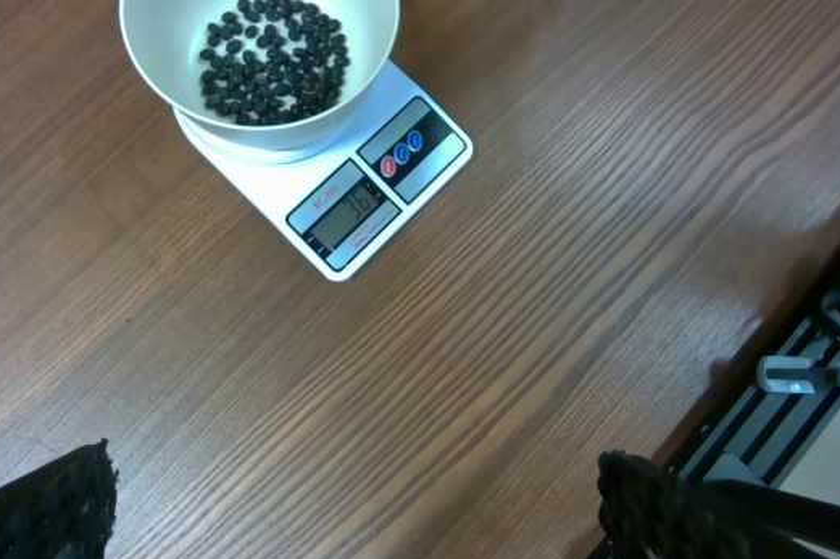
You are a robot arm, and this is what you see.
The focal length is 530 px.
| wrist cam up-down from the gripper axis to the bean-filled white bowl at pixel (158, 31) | 76 millimetres up. |
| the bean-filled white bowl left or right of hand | Left. |
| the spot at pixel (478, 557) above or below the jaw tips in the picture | Below. |
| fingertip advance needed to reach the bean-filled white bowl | 299 millimetres. |
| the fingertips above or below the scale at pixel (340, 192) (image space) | Below. |
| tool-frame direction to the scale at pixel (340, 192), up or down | Down. |
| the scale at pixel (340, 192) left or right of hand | Left. |
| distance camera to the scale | 377 millimetres. |
